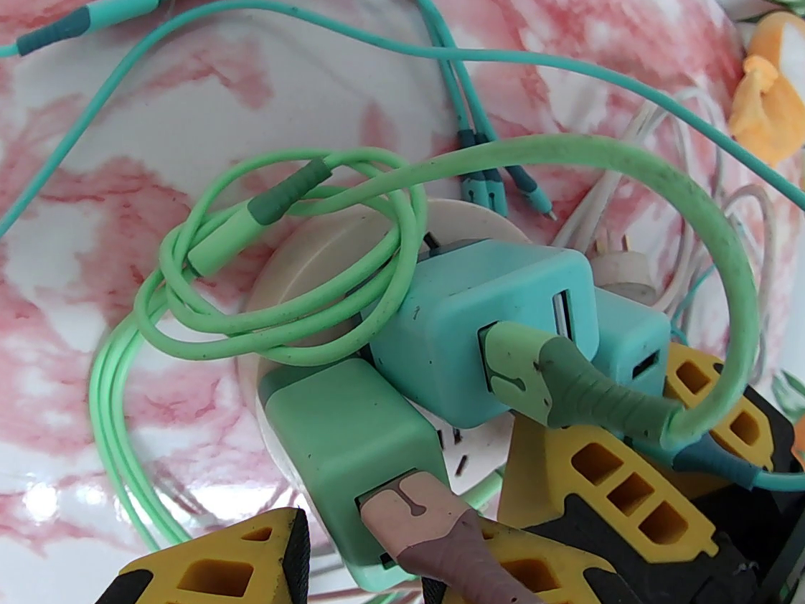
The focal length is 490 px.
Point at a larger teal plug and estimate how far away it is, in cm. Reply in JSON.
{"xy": [491, 319], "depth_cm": 8.5}
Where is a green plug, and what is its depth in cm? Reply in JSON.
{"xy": [347, 448], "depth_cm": 7.9}
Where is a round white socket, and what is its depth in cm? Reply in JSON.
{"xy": [469, 441], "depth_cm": 14.4}
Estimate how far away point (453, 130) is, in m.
0.16
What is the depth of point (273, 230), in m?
0.14
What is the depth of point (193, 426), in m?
0.14
